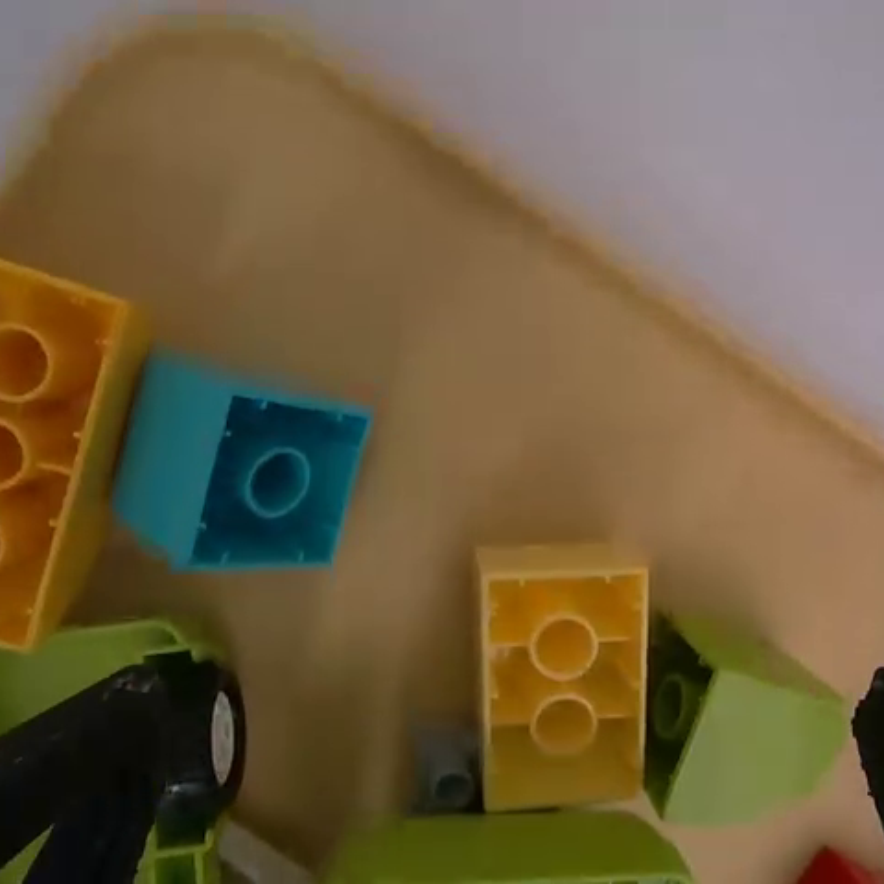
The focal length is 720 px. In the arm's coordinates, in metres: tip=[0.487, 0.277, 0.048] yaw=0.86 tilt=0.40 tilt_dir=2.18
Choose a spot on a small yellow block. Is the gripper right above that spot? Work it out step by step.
Small yellow block: at (566, 617)
Going straight down, the gripper lands at: (487, 613)
Error right in the picture ≈ 0.014 m
Error up in the picture ≈ -0.001 m
Picture right, in the arm's axes = (cos(yaw), sin(yaw)) = (cos(0.86), sin(0.86)) = (0.652, 0.758)
Picture up, in the arm's axes = (-sin(yaw), cos(yaw)) = (-0.758, 0.652)
Move = error right × picture right + error up × picture up = 0.014 × (0.652, 0.758) + (-0.001) × (-0.758, 0.652) = (0.010, 0.010) m
Goal = tip + move = (0.487, 0.277) + (0.010, 0.010) = (0.497, 0.287) m
Distance to move = √(0.010² + 0.010²) = 0.014 m
Lined up (within 0.02 m)? 0.014 < 0.02, so yes
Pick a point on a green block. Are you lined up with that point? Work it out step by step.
Green block: at (761, 735)
Going straight down, the gripper lands at: (487, 613)
Error right in the picture ≈ 0.051 m
Error up in the picture ≈ -0.024 m
Picture right, in the arm's axes = (cos(yaw), sin(yaw)) = (cos(0.86), sin(0.86)) = (0.652, 0.758)
Picture up, in the arm's axes = (-sin(yaw), cos(yaw)) = (-0.758, 0.652)
Move = error right × picture right + error up × picture up = 0.051 × (0.652, 0.758) + (-0.024) × (-0.758, 0.652) = (0.051, 0.023) m
Goal = tip + move = (0.487, 0.277) + (0.051, 0.023) = (0.538, 0.300) m
Distance to move = √(0.051² + 0.023²) = 0.056 m
Lined up (within 0.02 m)? 0.056 ≥ 0.02, so no
